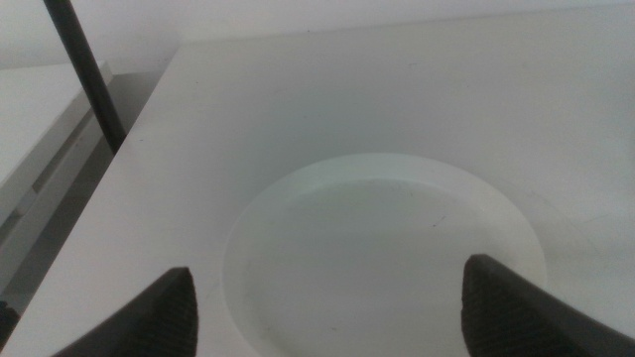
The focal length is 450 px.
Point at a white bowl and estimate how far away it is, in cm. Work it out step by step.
Location: (386, 247)
Edge pixels: (225, 255), (542, 255)
Size in pixels = 542 - 225 = 317 px
Real size ≈ 18.6 cm
Depth = focal length × real size / size in pixels = 450 × 18.6 / 317 = 26.4 cm
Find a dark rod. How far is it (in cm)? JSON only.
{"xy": [85, 68], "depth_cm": 38.7}
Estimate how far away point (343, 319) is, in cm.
24.8
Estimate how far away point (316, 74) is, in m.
0.511
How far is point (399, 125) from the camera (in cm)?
40.8
